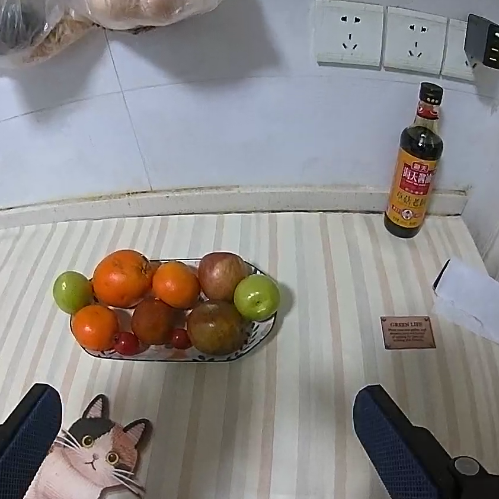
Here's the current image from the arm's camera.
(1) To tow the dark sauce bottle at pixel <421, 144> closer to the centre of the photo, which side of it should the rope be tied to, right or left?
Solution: left
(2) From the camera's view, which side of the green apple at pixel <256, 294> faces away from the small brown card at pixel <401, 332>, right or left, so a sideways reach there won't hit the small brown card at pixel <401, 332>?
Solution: left
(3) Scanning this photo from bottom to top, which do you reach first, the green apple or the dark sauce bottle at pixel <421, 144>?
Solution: the green apple
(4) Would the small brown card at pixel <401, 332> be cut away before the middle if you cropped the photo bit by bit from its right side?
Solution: yes
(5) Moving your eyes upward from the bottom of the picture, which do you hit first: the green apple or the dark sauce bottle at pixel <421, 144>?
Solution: the green apple
